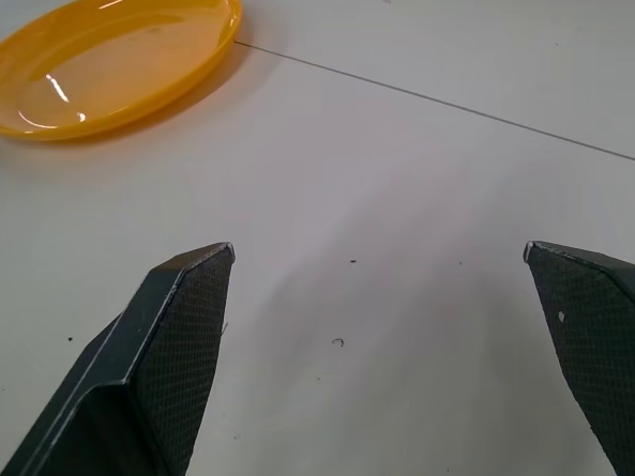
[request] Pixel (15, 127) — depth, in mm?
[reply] It's 255 mm away.
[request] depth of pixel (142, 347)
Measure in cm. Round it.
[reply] Its depth is about 6 cm.
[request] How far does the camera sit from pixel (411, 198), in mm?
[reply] That's 178 mm.
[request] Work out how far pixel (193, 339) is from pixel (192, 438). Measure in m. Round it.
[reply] Approximately 0.02 m.
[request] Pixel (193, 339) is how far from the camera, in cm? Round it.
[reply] Around 8 cm.
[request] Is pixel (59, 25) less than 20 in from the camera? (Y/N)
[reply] Y
